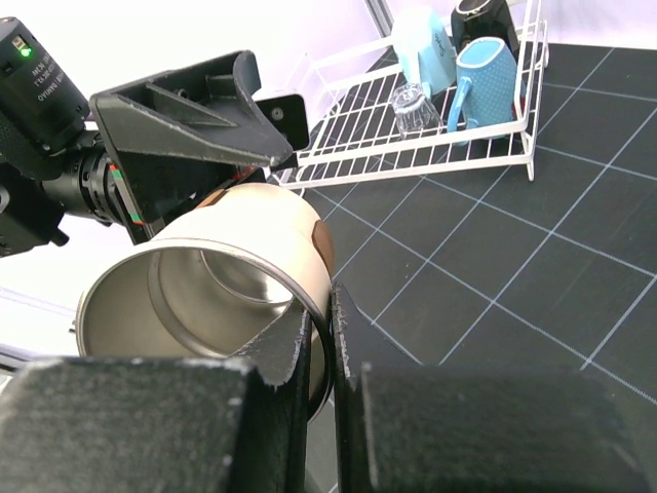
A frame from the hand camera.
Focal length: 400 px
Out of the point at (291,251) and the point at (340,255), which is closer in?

Should be the point at (291,251).

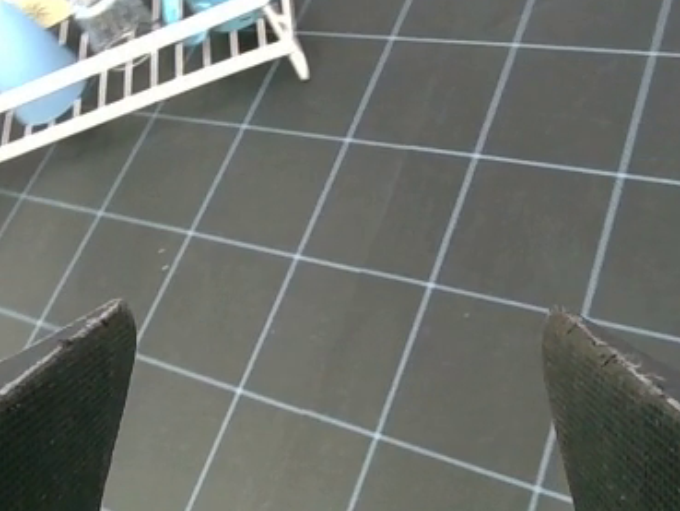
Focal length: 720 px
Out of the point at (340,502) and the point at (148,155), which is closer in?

Should be the point at (340,502).

